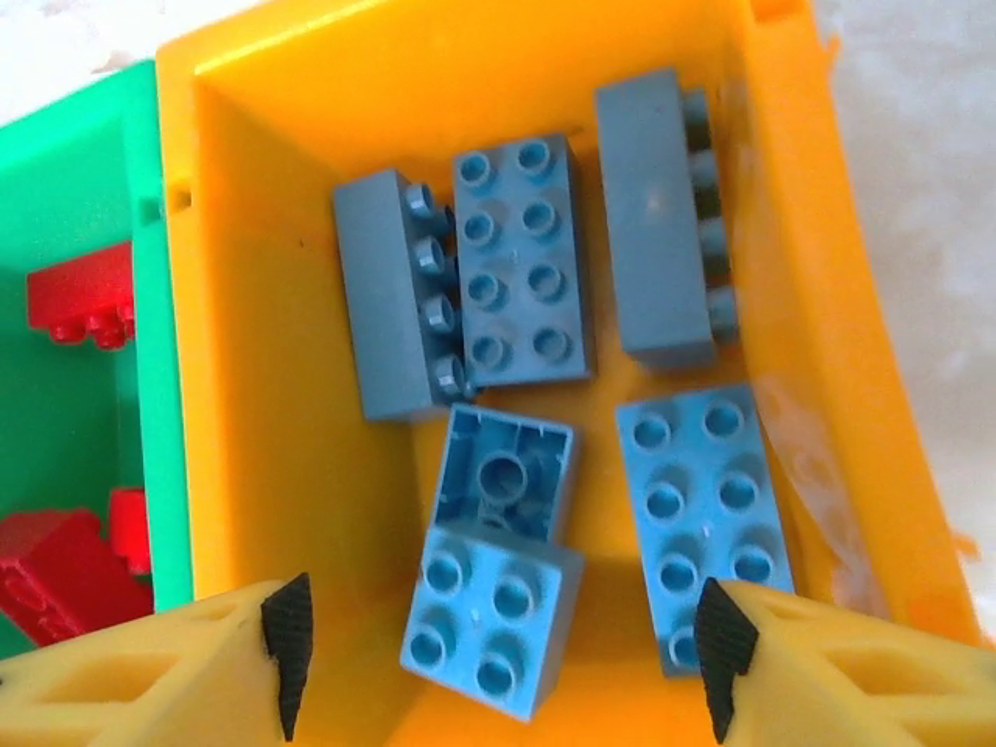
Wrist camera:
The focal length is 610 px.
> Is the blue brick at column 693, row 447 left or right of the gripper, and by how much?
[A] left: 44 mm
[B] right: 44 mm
[B] right: 44 mm
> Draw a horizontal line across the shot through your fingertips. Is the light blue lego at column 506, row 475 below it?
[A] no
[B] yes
[A] no
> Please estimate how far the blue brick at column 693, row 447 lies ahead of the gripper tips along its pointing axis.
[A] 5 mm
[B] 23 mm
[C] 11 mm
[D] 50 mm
[D] 50 mm
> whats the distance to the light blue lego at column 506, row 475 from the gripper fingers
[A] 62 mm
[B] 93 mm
[A] 62 mm
